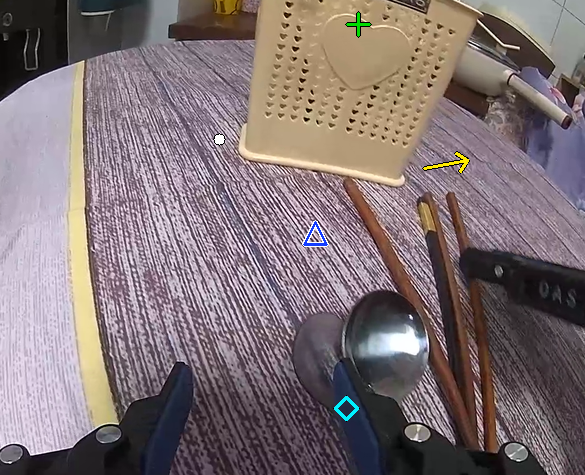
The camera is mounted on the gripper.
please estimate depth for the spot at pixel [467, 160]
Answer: 14.2 inches
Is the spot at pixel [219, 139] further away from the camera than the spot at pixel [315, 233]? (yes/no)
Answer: yes
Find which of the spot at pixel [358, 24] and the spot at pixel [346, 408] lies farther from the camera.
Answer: the spot at pixel [358, 24]
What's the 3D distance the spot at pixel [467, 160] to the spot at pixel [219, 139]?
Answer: 10.8 inches
